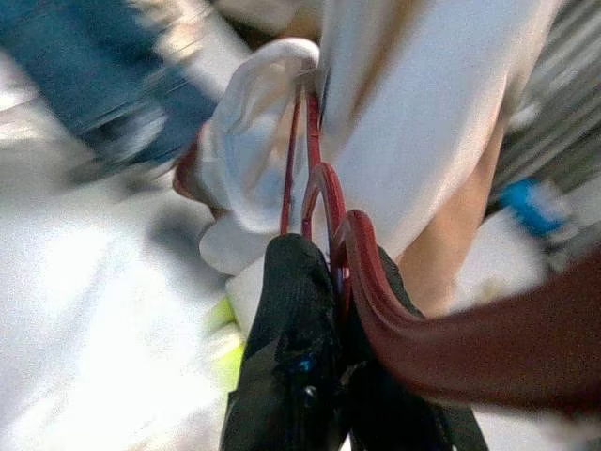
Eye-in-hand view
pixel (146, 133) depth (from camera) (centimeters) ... 36.9
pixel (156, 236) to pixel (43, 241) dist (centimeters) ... 8.7
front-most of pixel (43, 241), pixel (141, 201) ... pixel (43, 241)
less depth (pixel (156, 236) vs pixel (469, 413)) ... pixel (469, 413)
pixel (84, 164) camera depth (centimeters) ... 34.4
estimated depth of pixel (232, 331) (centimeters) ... 32.5
